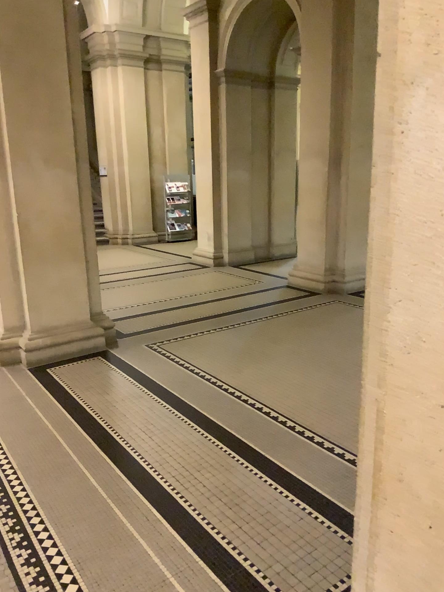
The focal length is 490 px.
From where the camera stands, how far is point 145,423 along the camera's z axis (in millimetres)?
3235

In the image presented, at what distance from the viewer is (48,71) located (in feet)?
13.1

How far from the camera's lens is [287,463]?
109 inches

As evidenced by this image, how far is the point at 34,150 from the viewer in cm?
403

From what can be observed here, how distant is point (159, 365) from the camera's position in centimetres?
421

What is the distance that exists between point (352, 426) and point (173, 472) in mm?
1192

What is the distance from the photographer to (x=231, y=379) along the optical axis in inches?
153

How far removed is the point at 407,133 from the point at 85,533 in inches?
84.6

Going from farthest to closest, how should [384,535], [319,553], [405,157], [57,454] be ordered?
[57,454] > [319,553] > [384,535] > [405,157]

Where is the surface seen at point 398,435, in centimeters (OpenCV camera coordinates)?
(38, 30, 107)

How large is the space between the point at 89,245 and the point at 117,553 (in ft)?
10.1

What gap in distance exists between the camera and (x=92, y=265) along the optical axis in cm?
471

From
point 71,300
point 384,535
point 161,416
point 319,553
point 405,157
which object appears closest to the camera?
point 405,157

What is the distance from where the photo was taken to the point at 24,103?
3920mm

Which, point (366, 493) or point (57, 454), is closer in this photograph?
point (366, 493)

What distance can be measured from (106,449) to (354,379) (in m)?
1.98

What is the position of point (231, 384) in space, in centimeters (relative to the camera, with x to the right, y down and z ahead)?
(7, 68, 381)

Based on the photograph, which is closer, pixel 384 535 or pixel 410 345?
pixel 410 345

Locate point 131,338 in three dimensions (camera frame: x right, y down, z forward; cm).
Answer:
(-89, 41, 486)

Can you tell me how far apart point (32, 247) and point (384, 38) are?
3.73m

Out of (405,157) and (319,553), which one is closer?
(405,157)

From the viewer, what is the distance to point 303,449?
9.49ft

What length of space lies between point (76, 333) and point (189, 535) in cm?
268
